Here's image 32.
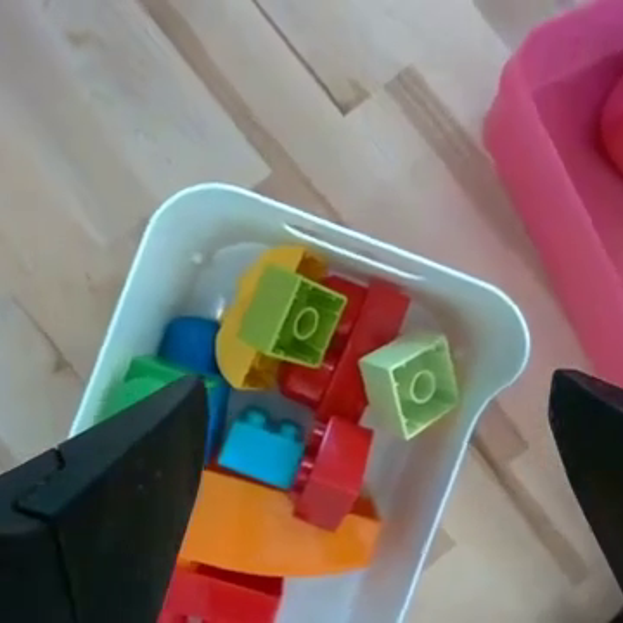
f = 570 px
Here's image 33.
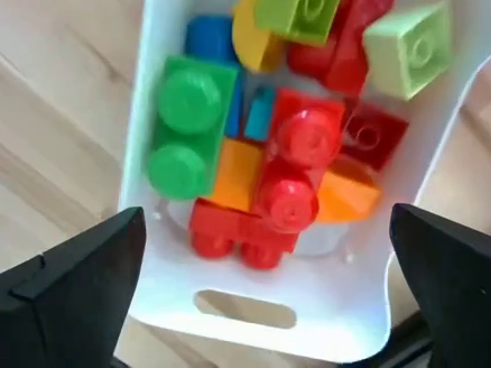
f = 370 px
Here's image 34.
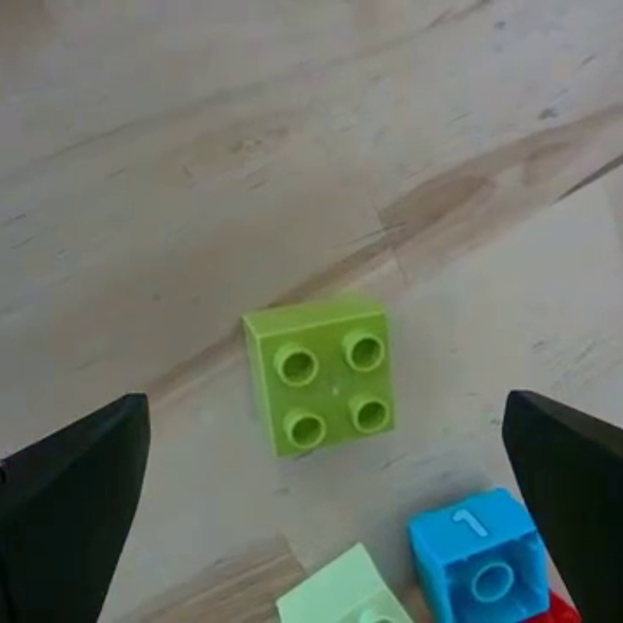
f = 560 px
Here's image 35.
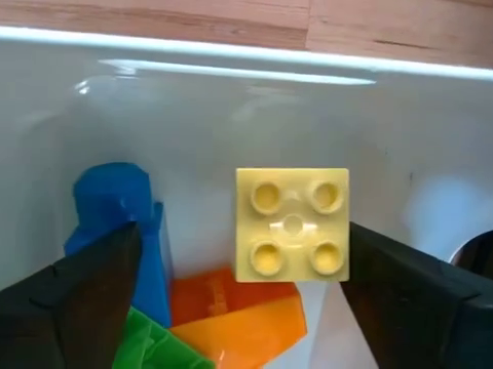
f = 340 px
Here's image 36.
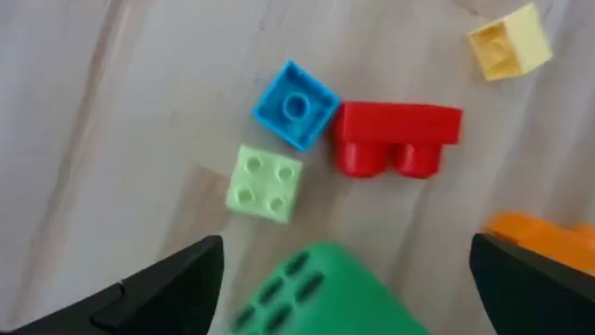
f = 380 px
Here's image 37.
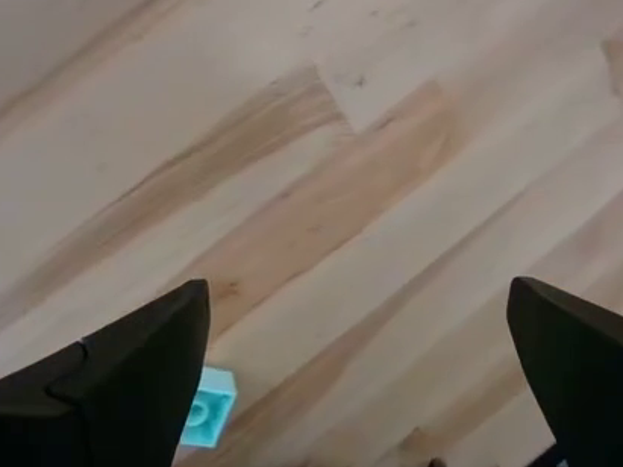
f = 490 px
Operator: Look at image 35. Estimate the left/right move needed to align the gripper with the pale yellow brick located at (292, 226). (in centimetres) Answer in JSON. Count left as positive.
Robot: {"left_cm": -0.9}
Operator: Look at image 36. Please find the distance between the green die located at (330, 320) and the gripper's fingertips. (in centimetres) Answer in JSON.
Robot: {"answer_cm": 4.9}
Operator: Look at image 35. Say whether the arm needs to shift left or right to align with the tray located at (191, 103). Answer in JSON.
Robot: {"answer": "left"}
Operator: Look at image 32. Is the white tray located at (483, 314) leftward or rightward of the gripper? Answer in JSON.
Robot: {"answer": "right"}
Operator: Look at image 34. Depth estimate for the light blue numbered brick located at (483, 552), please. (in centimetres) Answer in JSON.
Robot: {"answer_cm": 15.6}
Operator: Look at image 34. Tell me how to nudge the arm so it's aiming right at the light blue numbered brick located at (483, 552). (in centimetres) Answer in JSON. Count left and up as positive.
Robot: {"left_cm": -4.7, "up_cm": -6.0}
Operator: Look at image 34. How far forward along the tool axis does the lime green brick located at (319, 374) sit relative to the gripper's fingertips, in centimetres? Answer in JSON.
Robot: {"answer_cm": 2.1}
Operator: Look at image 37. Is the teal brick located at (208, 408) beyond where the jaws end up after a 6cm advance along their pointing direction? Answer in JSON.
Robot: {"answer": true}
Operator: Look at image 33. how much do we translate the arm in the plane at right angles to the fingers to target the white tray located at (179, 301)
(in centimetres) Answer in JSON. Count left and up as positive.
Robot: {"left_cm": 4.3, "up_cm": -7.5}
